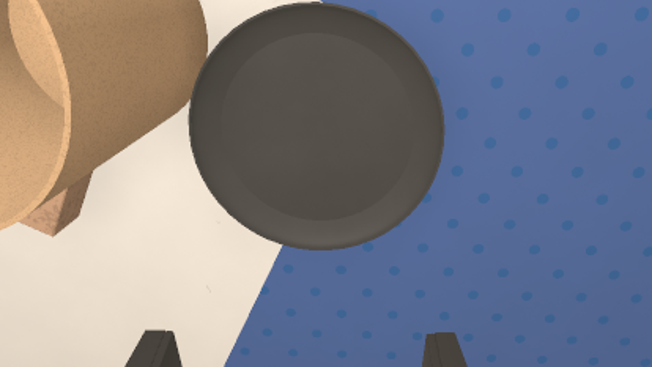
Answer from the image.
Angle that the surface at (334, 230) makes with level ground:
25°
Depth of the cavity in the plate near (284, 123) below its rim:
0.010 metres
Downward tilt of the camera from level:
67°
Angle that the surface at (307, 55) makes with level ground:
0°
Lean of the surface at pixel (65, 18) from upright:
0°
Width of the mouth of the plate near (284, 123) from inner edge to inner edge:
0.153 metres
